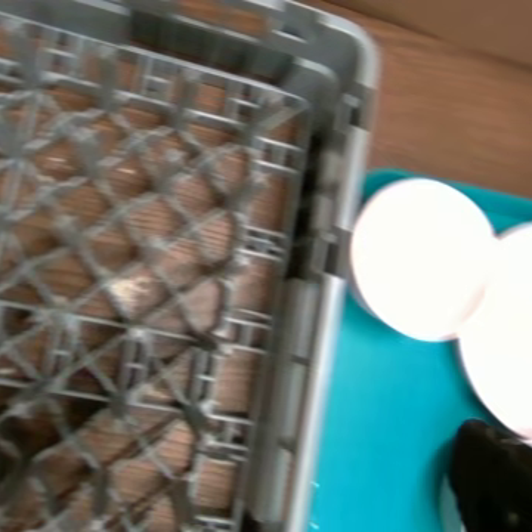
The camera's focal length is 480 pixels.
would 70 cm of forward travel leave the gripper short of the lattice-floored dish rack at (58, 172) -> No
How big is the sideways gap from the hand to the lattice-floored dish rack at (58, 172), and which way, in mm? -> For the lattice-floored dish rack at (58, 172): 123 mm to the left.
